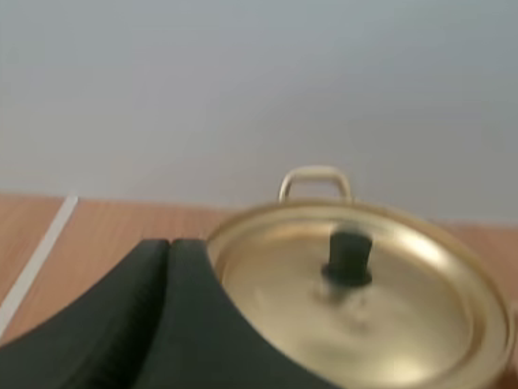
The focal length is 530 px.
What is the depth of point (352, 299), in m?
0.27
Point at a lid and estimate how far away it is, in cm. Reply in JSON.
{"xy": [366, 294], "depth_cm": 27.5}
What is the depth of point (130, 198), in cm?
50.9
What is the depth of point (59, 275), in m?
0.40
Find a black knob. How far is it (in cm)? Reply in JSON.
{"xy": [345, 270], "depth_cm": 28.0}
